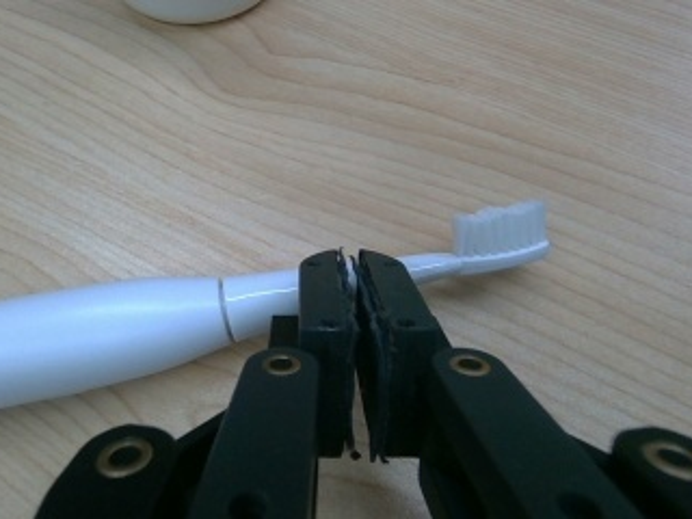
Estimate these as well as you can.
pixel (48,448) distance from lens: 10 cm
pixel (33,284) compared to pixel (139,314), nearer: Pixel (139,314)
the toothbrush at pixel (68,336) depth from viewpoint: 10 cm
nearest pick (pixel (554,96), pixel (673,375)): Pixel (673,375)
